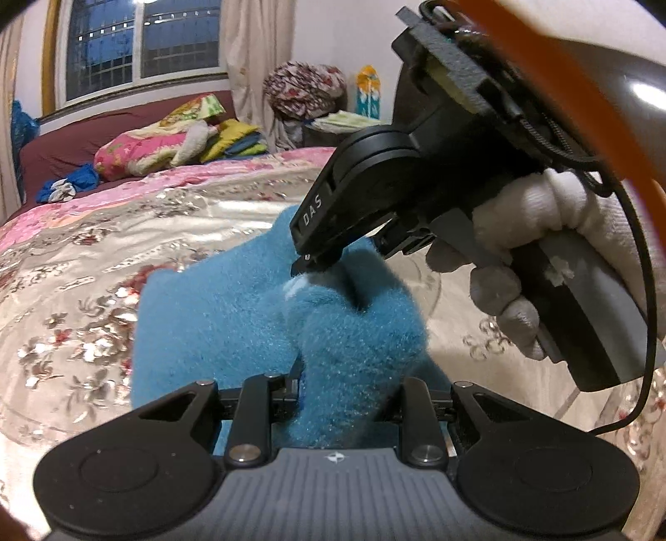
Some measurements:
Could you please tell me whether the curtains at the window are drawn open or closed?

The curtains are drawn open.

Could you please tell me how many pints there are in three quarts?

There are six pints in three quarts.

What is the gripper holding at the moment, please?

The gripper is holding a fuzzy blue cloth.

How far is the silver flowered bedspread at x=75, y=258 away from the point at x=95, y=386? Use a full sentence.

From the silver flowered bedspread at x=75, y=258 to the point at x=95, y=386 it is 0.363 m.

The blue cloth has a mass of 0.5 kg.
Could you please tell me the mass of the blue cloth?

The blue cloth has a mass of 0.5 kg.

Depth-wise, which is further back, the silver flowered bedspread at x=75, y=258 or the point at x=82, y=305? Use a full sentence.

Out of the silver flowered bedspread at x=75, y=258 and the point at x=82, y=305, the one further from the camera is the silver flowered bedspread at x=75, y=258.

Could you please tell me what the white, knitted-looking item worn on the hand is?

It is a glove.

